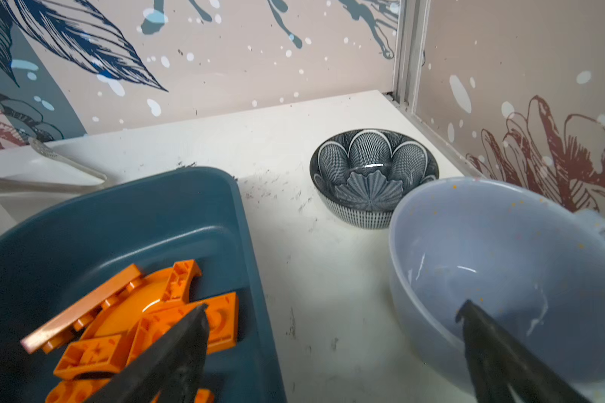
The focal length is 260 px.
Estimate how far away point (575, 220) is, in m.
0.150
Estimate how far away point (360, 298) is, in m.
0.189
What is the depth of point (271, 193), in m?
0.289
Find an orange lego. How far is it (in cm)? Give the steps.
Location: (96, 354)
Opposite edges: (90, 339), (95, 371)
Apparent size = sqrt((95 - 90)^2 + (371 - 339)^2) = 32 px
True size ≈ 1.9 cm
Depth = focal length * true size / apparent size = 260 * 1.9 / 32 = 15.4 cm
